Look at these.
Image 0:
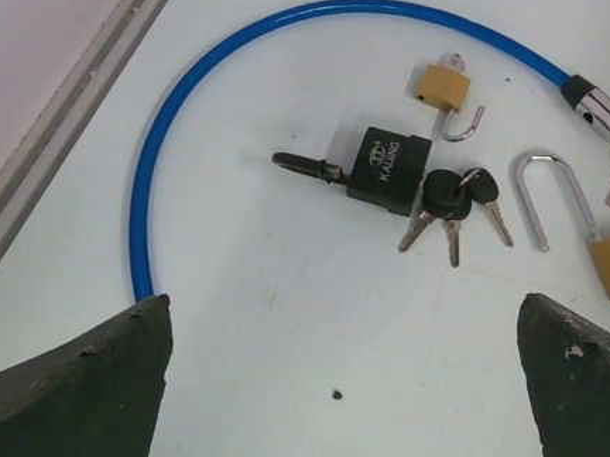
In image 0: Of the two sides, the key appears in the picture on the right.
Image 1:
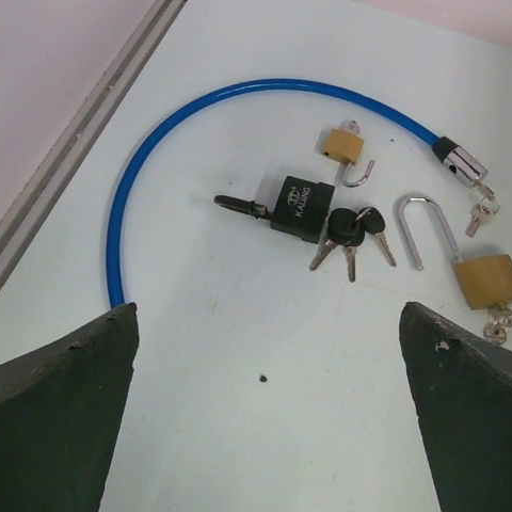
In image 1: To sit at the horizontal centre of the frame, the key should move left.
